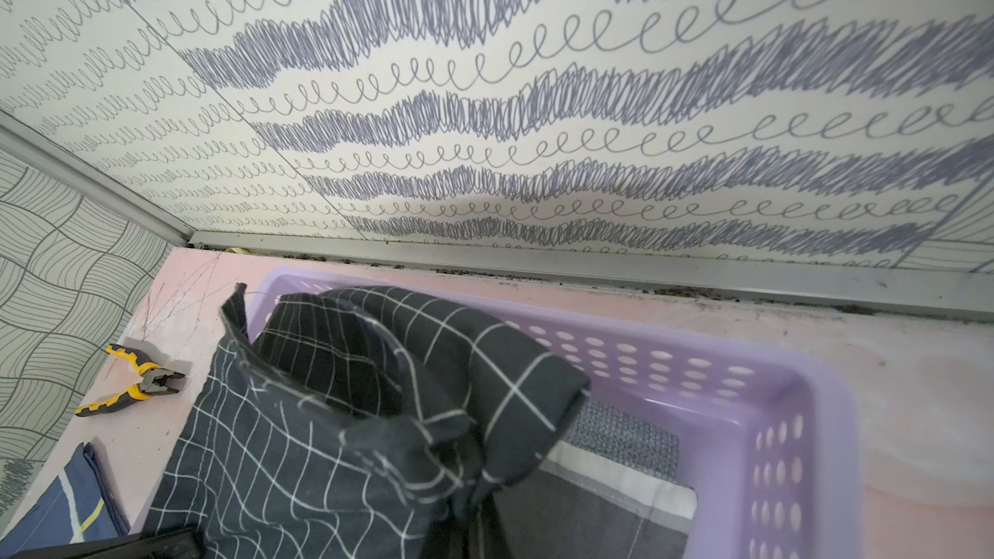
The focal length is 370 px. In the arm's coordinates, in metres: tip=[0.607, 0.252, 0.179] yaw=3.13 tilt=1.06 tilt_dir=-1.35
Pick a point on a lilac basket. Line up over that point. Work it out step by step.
Lilac basket: at (757, 407)
Going straight down, the gripper lands at: (547, 528)
Error right in the picture ≈ 0.104 m
Error up in the picture ≈ 0.046 m
Picture right, in the arm's axes = (cos(yaw), sin(yaw)) = (cos(3.13), sin(3.13)) = (-1.000, 0.012)
Picture up, in the arm's axes = (-sin(yaw), cos(yaw)) = (-0.012, -1.000)
Move = error right · picture right + error up · picture up = 0.104 · (-1.000, 0.012) + 0.046 · (-0.012, -1.000) = (-0.105, -0.045) m
New position = tip + move = (0.607, 0.252) + (-0.105, -0.045) = (0.502, 0.207) m
Length of the move = √((-0.105)² + (-0.045)²) = 0.114 m
Lined up already (within 0.02 m)? 0.114 ≥ 0.02, so no
